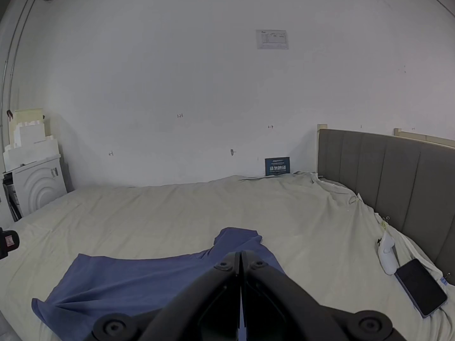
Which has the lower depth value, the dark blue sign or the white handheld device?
The white handheld device.
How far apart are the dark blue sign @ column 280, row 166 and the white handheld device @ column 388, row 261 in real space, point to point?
97.4 cm.
